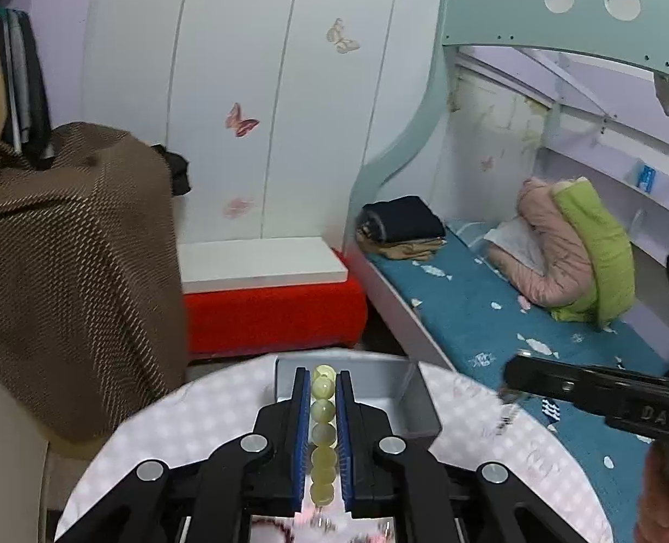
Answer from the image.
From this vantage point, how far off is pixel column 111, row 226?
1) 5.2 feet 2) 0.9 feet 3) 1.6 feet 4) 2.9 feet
3) 1.6 feet

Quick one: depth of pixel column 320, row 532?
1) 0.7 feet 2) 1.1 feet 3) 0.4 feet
1) 0.7 feet

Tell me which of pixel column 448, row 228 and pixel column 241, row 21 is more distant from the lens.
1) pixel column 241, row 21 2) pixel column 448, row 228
2) pixel column 448, row 228

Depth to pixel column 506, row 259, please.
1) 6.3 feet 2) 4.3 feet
2) 4.3 feet

